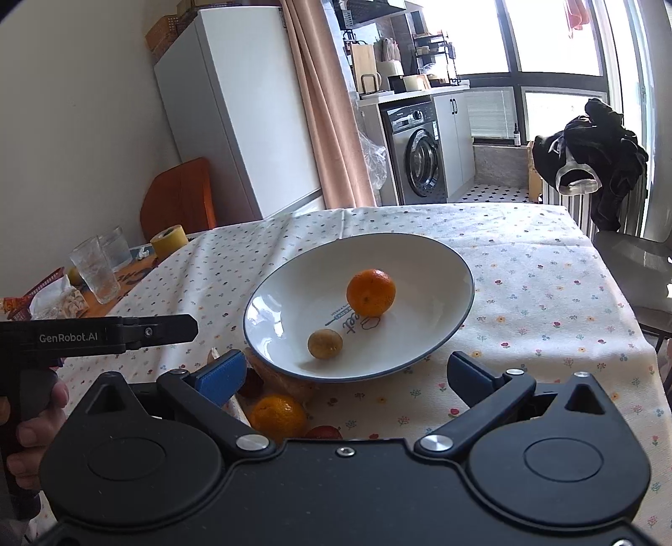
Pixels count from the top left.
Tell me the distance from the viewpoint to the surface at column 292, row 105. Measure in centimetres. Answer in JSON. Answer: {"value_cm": 111.4}
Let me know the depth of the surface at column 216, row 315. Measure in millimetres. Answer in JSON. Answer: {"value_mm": 366}
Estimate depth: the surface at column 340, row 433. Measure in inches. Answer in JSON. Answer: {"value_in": 7.9}
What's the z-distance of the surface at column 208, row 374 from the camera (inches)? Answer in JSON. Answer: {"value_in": 3.9}
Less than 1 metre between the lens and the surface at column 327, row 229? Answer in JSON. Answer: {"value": true}
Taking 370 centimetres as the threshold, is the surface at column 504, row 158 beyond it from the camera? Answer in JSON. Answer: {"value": false}
